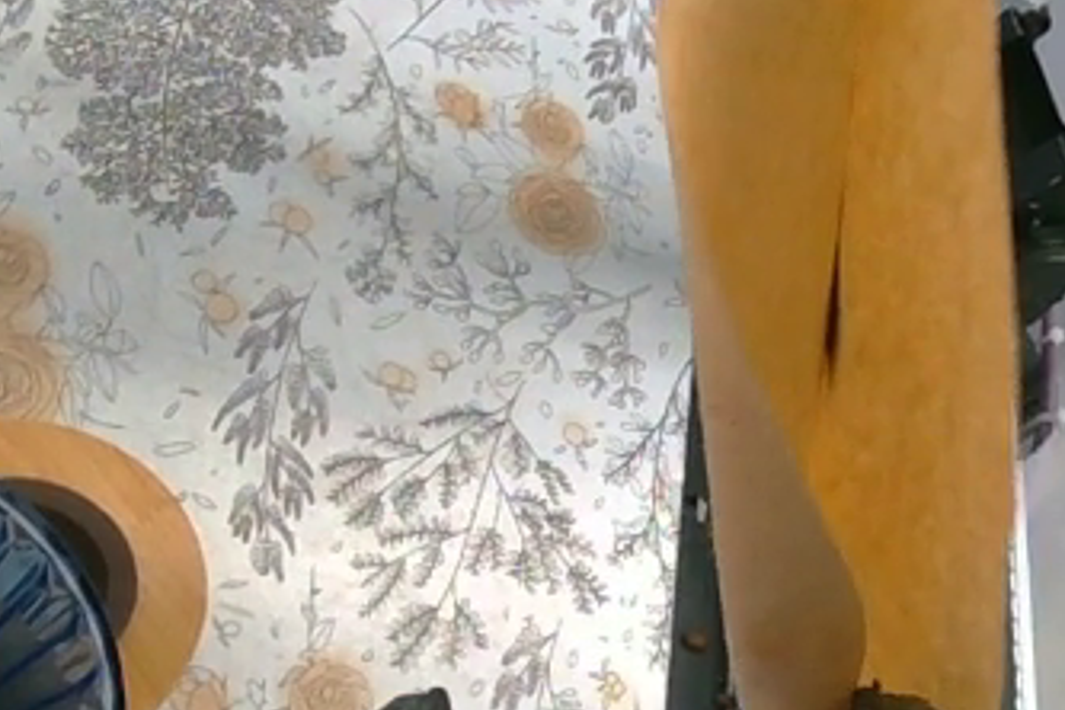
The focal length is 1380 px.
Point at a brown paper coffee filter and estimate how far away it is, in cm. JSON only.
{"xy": [833, 7], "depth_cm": 13.2}
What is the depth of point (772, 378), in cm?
14.0
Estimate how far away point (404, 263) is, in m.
0.500
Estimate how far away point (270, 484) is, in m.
0.445
